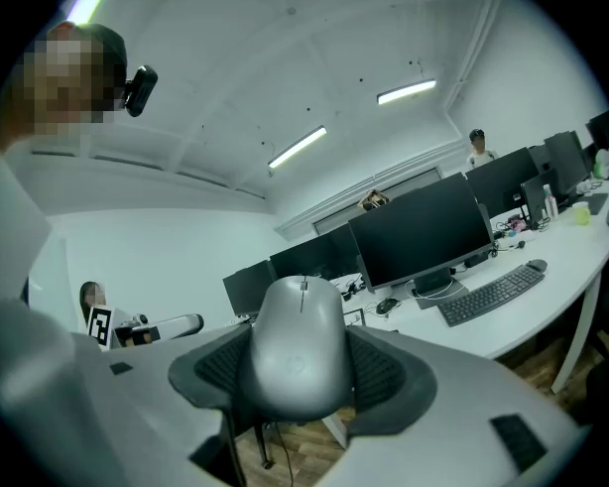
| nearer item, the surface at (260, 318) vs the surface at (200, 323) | the surface at (260, 318) |
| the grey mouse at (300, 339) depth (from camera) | 7.4 cm |
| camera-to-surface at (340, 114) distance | 240.3 cm |
